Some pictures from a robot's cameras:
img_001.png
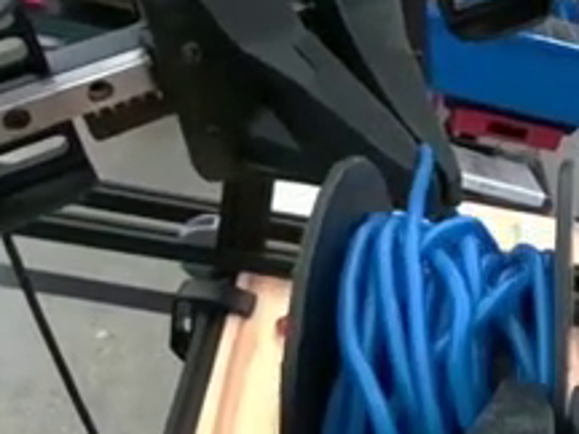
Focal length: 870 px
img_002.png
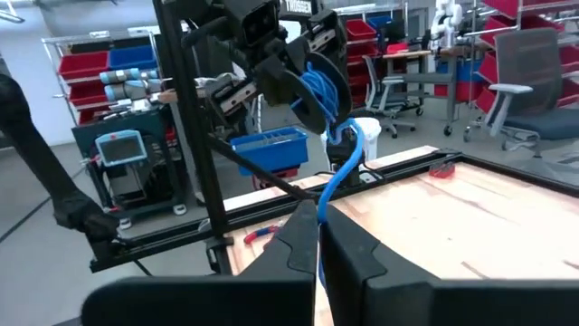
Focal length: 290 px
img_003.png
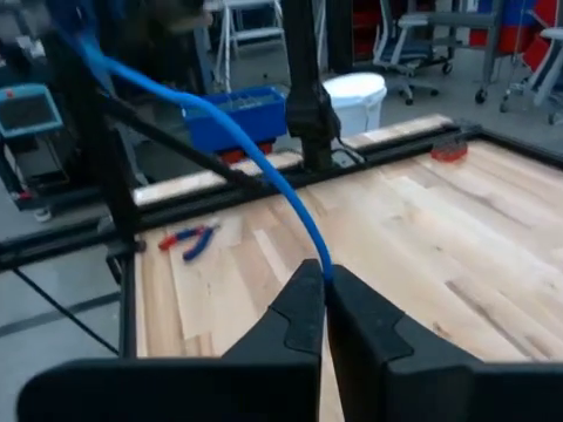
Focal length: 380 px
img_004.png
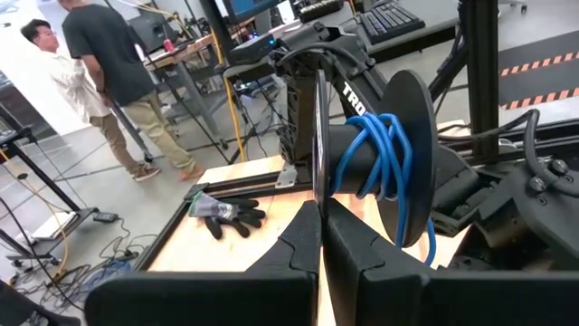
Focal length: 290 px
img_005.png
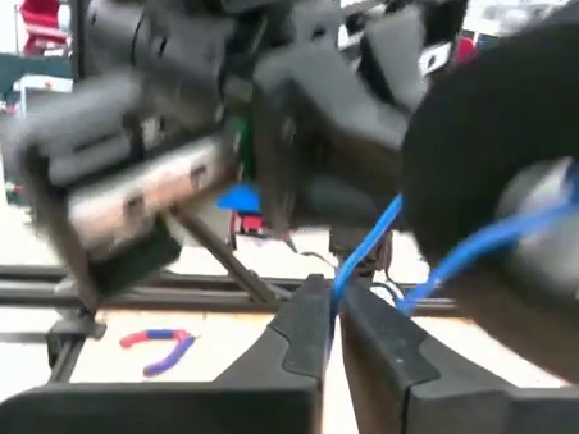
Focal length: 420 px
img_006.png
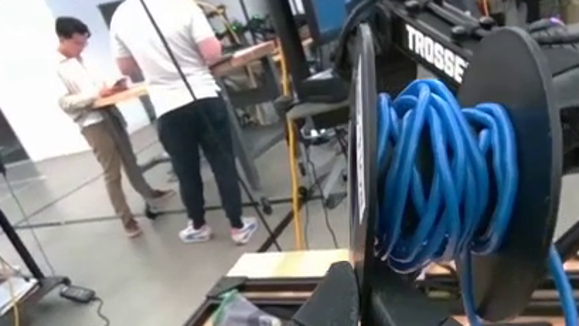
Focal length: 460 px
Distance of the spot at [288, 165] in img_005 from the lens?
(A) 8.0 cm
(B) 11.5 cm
(B) 11.5 cm
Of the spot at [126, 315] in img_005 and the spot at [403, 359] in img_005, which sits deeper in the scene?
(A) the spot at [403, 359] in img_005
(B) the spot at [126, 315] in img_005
(B) the spot at [126, 315] in img_005
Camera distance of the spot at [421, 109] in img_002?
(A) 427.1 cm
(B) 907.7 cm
(A) 427.1 cm
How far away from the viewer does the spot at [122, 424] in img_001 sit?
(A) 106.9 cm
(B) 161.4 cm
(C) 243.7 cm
(B) 161.4 cm
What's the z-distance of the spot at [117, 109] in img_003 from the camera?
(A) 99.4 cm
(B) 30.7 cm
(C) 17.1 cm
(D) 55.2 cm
(D) 55.2 cm
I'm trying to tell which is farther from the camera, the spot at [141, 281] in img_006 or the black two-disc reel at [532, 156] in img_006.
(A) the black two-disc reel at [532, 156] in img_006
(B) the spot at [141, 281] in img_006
(B) the spot at [141, 281] in img_006
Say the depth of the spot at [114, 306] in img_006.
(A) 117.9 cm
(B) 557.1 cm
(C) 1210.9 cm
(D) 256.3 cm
(D) 256.3 cm
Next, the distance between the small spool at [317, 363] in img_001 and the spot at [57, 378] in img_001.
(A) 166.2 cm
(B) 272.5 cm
(A) 166.2 cm
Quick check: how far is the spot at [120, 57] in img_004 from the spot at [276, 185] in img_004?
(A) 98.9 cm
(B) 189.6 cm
(B) 189.6 cm
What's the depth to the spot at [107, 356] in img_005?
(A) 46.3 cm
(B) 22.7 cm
(A) 46.3 cm
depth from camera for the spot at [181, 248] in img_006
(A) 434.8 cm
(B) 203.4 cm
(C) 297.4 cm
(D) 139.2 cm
(C) 297.4 cm
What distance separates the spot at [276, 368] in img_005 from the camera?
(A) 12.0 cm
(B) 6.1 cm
(B) 6.1 cm
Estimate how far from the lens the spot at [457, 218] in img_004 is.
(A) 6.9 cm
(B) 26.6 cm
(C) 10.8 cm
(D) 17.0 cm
(B) 26.6 cm
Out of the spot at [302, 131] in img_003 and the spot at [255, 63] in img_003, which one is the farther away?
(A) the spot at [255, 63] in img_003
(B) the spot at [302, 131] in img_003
(A) the spot at [255, 63] in img_003
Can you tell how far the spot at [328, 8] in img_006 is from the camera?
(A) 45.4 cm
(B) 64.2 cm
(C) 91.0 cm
(C) 91.0 cm
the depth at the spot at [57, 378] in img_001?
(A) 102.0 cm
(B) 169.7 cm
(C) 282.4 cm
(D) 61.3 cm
(B) 169.7 cm
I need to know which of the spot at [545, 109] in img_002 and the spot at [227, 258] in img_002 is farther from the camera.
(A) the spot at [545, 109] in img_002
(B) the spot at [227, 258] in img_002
(A) the spot at [545, 109] in img_002
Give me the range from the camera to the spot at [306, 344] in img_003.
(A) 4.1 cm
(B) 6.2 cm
(B) 6.2 cm
